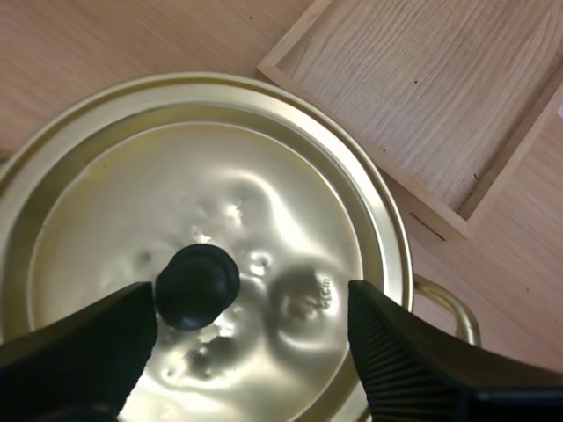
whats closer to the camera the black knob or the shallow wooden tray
The black knob is in front.
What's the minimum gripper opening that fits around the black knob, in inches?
The black knob: about 1.2 inches.
